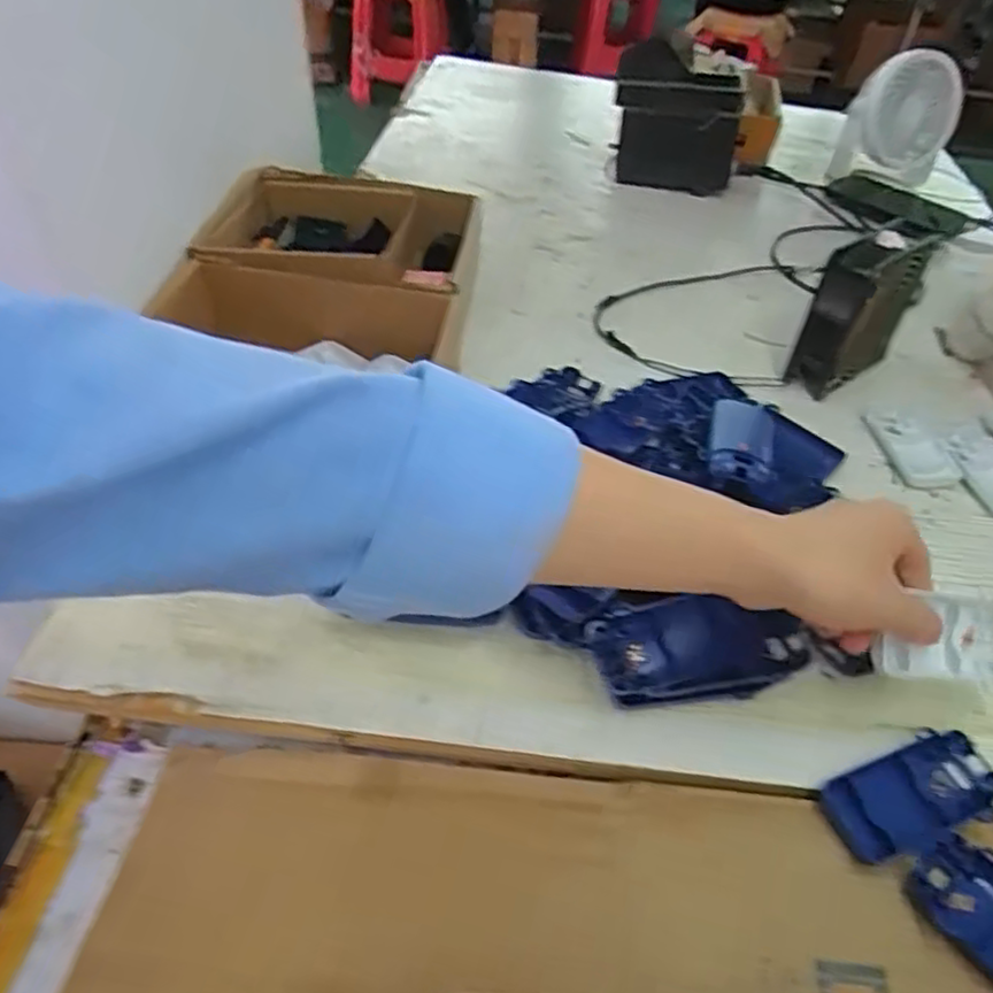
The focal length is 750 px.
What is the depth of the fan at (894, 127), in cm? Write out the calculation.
Edges: (938, 49), (891, 182)
Real size ≈ 18.4 cm
Size in the image = sqrt((938 - 891)^2 + (182 - 49)^2) = 141 px
Distance = focal length * real size / size in the image = 750 * 18.4 / 141 = 97.9 cm
